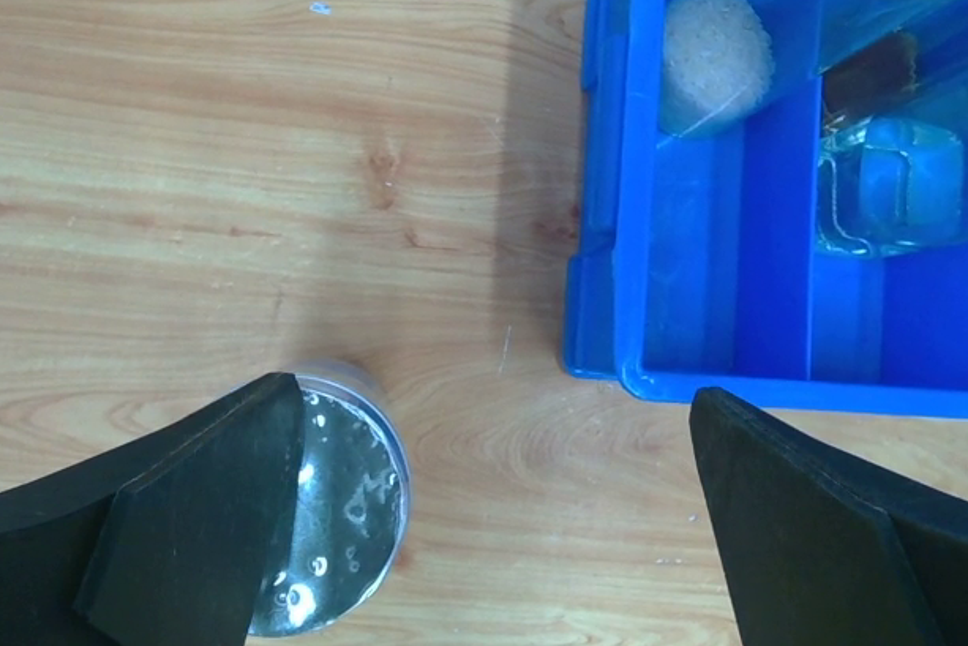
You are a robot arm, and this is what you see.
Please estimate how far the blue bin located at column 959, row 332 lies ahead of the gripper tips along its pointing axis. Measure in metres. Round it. The blue bin is 0.11 meters ahead.
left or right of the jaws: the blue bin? Right, I think.
